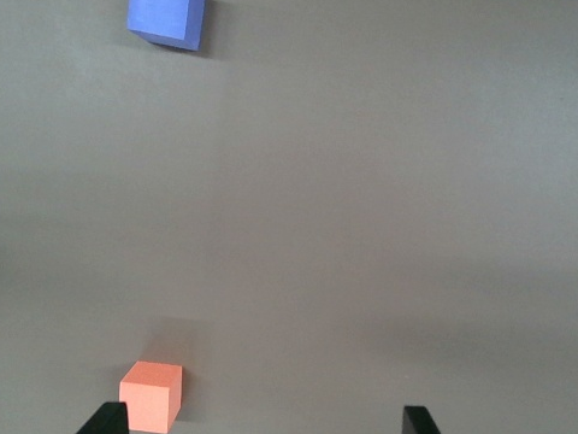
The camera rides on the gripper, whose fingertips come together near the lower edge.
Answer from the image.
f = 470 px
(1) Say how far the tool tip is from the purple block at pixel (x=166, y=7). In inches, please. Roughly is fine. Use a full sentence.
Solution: The Euclidean distance from the gripper fingertips to the purple block at pixel (x=166, y=7) is 17 inches.
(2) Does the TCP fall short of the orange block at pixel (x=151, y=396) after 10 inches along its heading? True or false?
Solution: True.
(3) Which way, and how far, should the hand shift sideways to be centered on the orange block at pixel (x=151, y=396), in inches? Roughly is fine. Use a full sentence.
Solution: The lateral shift required before the jaws line up with the orange block at pixel (x=151, y=396) is 6 inches left.
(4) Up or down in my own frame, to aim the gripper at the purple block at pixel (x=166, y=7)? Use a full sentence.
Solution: To aim directly at the purple block at pixel (x=166, y=7), the end effector must shift, in its own frame, up.
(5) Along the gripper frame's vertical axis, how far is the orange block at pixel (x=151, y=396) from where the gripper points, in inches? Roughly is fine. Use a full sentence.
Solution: The up/down offset of the orange block at pixel (x=151, y=396) from the tool axis, in gripper coordinates, is 7 inches down.
